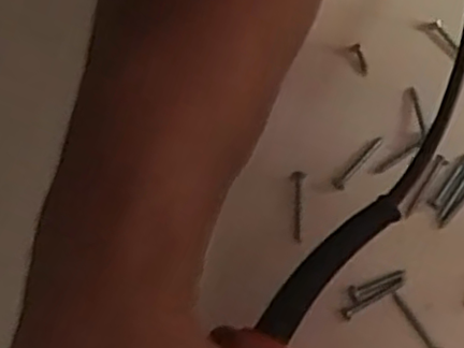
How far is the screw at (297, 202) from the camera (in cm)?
32.2
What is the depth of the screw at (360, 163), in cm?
33.0
